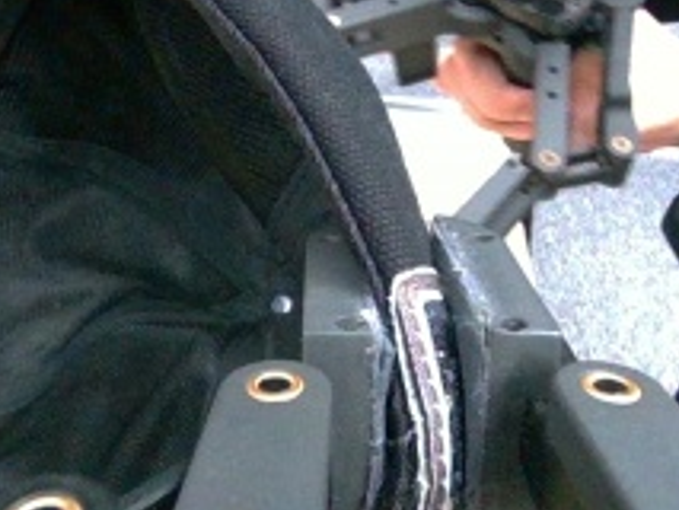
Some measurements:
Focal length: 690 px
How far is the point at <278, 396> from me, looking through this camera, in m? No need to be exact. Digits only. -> 0.07
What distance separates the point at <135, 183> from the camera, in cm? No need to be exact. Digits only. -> 21
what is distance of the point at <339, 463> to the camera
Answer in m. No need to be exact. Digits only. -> 0.08
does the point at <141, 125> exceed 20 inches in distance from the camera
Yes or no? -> no
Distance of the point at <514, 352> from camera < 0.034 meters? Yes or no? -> no
